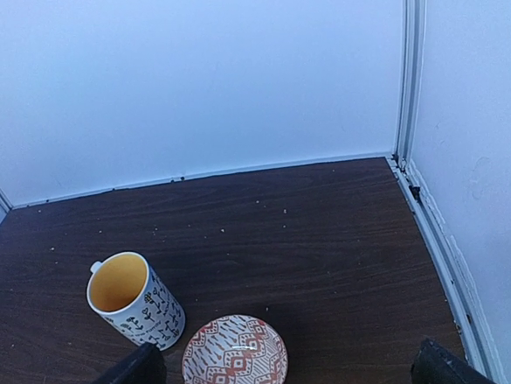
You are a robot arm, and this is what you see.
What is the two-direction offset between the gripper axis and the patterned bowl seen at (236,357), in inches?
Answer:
Left: 2.3 inches and down: 8.3 inches.
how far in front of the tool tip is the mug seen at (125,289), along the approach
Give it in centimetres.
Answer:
20.4 centimetres.
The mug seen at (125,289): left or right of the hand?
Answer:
Left.
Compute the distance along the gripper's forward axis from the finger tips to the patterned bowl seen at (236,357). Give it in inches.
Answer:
6.3 inches.
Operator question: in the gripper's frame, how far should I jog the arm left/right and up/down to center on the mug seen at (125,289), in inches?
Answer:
Left: 8.3 inches and down: 5.9 inches.
